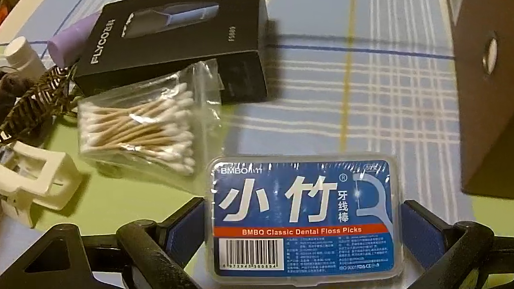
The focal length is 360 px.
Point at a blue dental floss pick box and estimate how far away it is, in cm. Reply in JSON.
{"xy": [287, 221], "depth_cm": 12.6}
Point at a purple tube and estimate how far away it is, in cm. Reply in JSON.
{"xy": [66, 47], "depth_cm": 22.7}
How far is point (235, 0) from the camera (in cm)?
22.3
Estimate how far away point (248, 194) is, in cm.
12.9
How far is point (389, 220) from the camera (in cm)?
12.7
